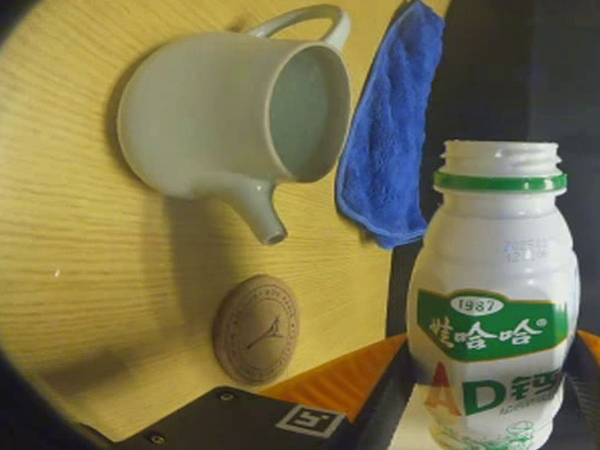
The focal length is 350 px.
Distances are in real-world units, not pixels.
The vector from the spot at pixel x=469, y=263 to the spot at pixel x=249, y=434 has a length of 8.9 cm.
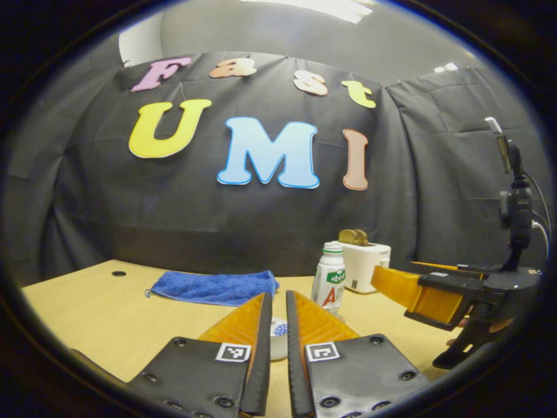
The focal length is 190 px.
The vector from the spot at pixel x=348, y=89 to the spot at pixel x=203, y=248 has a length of 114.7 cm.
